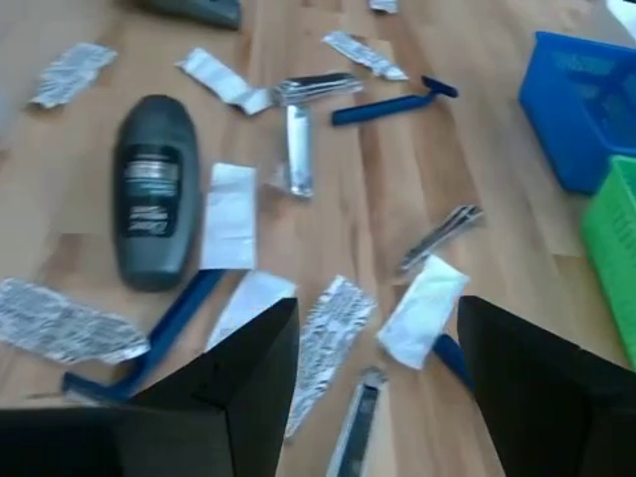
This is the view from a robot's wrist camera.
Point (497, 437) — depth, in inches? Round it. 3 in, roughly.
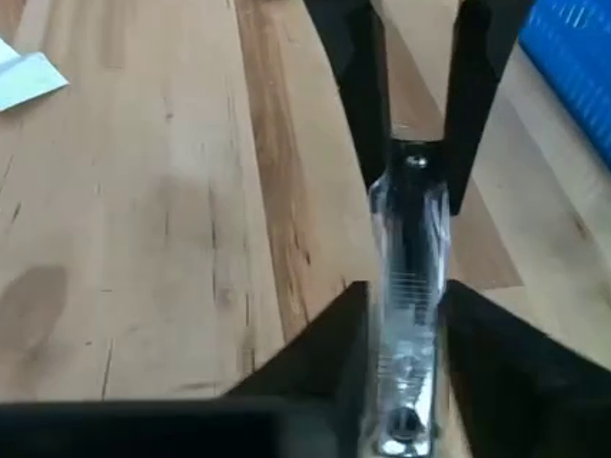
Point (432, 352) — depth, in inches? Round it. 4 in, roughly.
